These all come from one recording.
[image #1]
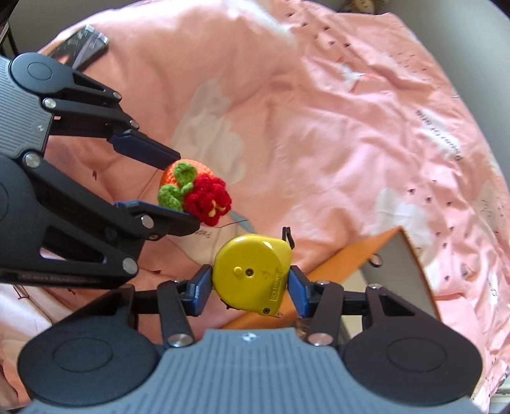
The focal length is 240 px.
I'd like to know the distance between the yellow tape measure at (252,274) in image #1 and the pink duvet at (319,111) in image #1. 311 millimetres
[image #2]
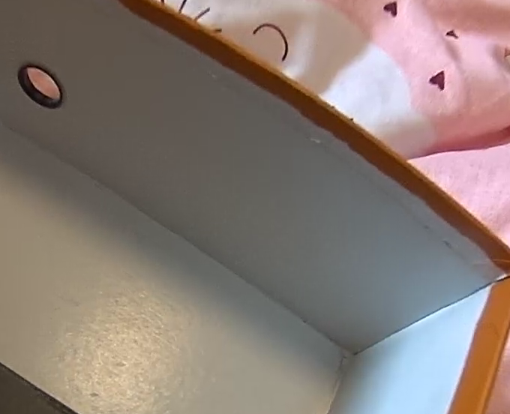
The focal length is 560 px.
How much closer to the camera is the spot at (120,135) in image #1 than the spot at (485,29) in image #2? 285 millimetres
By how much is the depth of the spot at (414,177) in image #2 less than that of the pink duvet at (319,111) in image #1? 183 millimetres
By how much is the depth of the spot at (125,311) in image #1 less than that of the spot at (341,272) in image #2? 147 millimetres
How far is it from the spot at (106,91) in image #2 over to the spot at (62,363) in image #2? 109 millimetres
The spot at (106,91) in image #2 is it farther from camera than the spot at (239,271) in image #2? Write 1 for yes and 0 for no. 0
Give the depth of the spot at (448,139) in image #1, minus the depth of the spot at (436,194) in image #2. 292 millimetres
